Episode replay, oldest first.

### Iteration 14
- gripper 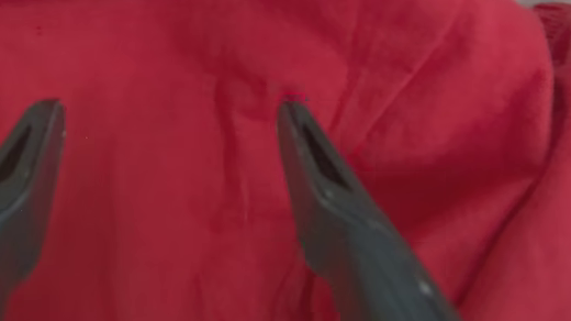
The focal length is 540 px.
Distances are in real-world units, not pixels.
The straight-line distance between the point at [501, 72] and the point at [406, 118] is 0.02 m.
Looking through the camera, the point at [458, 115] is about 0.13 m away.
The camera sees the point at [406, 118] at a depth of 0.14 m.

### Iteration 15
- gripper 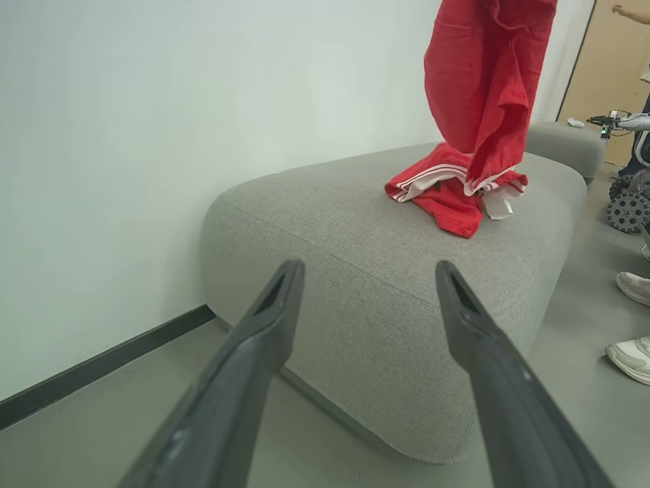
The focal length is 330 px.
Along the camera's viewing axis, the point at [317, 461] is 0.51 m out.
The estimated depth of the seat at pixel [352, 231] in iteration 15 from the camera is 0.47 m.

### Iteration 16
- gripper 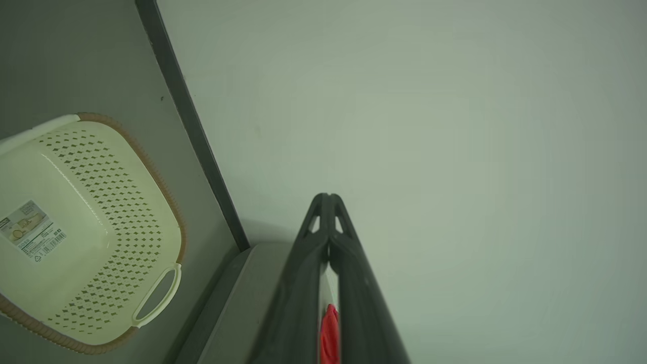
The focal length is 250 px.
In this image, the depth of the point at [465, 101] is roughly 0.46 m.
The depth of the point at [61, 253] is 0.36 m.
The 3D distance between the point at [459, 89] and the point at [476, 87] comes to 0.03 m.
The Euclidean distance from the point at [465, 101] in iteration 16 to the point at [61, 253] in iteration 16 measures 0.74 m.
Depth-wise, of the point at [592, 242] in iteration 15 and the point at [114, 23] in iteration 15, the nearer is the point at [114, 23] in iteration 15.
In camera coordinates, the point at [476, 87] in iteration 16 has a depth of 0.44 m.
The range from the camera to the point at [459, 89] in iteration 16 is 0.45 m.
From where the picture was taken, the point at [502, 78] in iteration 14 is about 0.13 m away.
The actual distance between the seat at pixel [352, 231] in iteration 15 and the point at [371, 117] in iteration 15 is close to 0.59 m.
